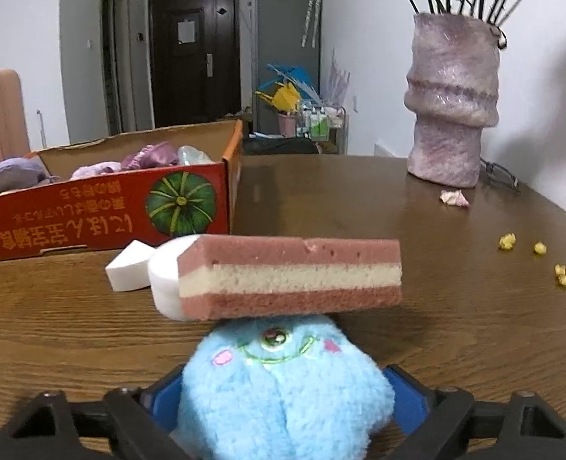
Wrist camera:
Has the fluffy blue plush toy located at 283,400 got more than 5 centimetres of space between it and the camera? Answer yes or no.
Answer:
Yes.
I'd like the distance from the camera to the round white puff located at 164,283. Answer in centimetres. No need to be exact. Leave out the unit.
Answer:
20
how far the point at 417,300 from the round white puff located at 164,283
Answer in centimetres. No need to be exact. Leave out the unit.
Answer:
17
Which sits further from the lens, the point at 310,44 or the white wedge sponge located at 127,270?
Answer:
point at 310,44
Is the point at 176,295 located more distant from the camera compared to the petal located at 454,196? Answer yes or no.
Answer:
No.
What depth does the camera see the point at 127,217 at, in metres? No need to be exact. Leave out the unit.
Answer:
0.28
